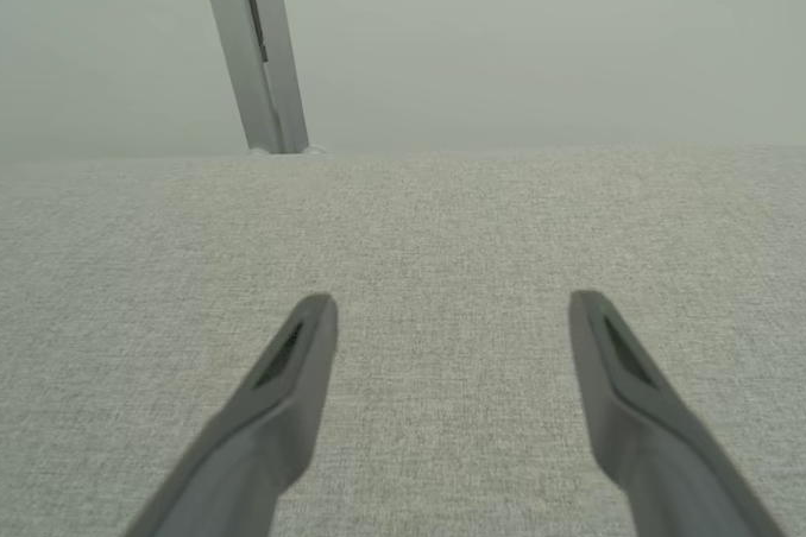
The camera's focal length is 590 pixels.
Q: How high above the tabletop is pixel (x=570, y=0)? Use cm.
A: 2.4
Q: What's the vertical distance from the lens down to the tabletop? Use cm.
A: 17.0
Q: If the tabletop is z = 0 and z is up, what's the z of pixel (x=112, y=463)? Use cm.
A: 0.0
